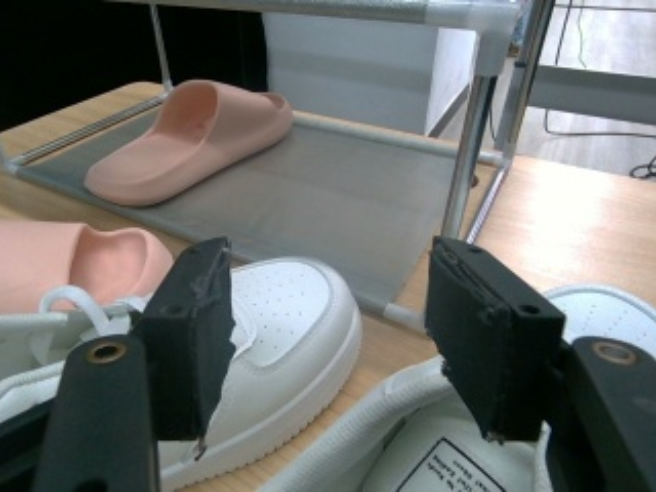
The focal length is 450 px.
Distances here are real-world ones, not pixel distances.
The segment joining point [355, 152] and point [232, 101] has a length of 0.144 m.
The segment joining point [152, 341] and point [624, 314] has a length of 0.239 m.
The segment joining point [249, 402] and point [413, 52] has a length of 1.705 m.
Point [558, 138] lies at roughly 2.028 m from the camera.
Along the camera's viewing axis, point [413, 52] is 1.675 m out.
